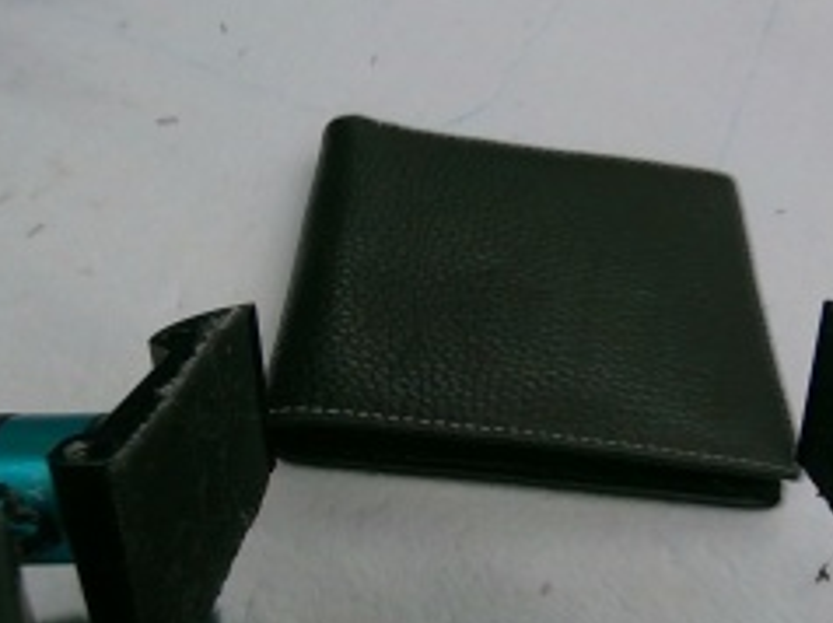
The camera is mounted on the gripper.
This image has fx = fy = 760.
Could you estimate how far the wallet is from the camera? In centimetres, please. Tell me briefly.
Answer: Estimated at 16.3cm.
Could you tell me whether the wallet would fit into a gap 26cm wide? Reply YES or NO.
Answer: YES
